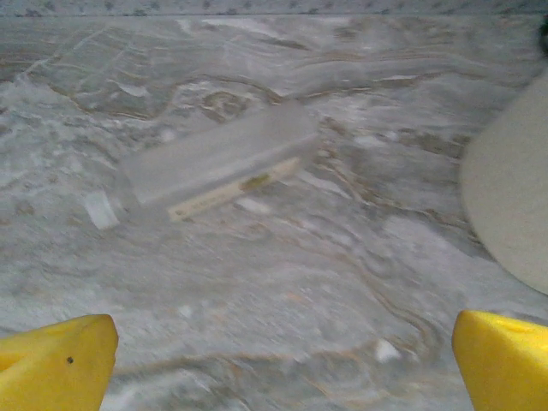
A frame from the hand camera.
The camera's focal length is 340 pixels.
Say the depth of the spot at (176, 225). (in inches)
about 12.1 inches
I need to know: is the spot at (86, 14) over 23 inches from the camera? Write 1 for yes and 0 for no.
0
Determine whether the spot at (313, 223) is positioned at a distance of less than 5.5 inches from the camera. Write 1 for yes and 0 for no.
0
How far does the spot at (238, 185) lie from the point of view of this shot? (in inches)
about 11.5 inches
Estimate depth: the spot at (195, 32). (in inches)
about 15.7 inches
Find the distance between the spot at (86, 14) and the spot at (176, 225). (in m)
about 0.288 meters
